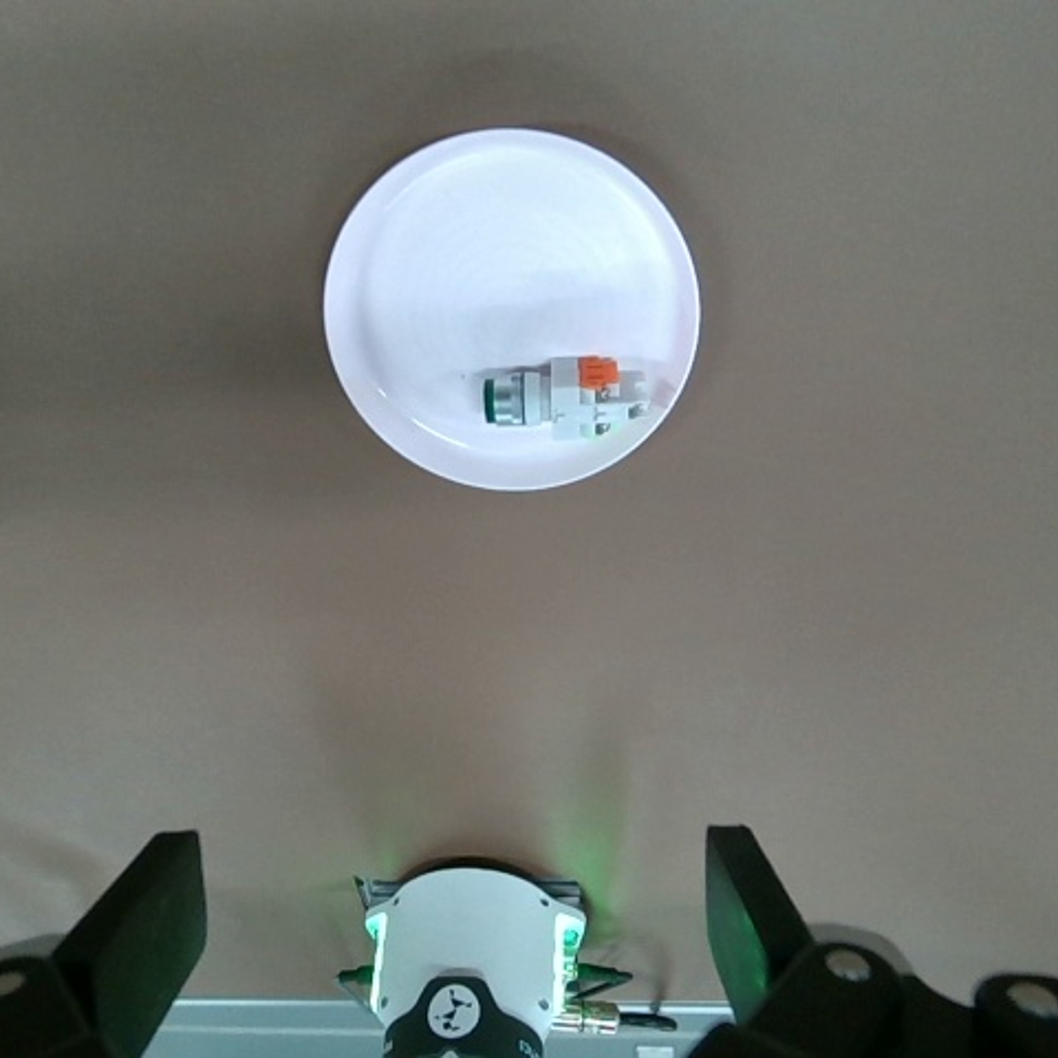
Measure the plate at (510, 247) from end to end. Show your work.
Real size ~ 18.3 cm
Edge pixels: (325, 310), (697, 310)
Apparent size = 697 - 325 = 372 px
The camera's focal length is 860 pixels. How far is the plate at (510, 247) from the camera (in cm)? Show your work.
Distance = focal length * real size / apparent size = 860 * 18.3 / 372 = 42.3 cm
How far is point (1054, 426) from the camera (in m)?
0.454
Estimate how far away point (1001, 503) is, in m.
0.482
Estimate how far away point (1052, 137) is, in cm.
37.6
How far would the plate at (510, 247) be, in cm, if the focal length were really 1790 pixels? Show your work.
Distance = focal length * real size / apparent size = 1790 * 18.3 / 372 = 88.1 cm
